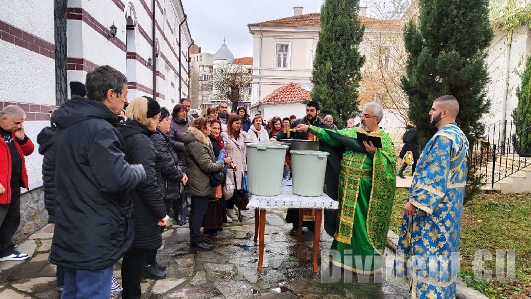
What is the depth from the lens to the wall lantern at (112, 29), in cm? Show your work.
Opposite edges: (113, 21), (109, 38)
Real size parallel to the image plane: about 39.5 cm
Size in the image = sqrt((113 - 109)^2 + (38 - 21)^2) = 17 px
Focal length: about 370 px
Depth = focal length * real size / size in the image = 370 * 39.5 / 17 = 859.7 cm
